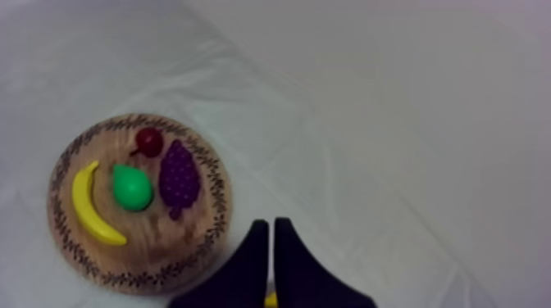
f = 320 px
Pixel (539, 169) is 10.0 inches above the table.
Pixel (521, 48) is 13.9 inches above the table.
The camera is 18.8 inches above the table.
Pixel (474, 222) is 3.5 inches above the table.
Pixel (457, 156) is 6.0 inches above the table.
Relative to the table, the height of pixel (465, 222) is 3.0 inches.
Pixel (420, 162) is 3.5 inches above the table.
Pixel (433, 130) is 5.9 inches above the table.
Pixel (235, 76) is 0.0 inches above the table.
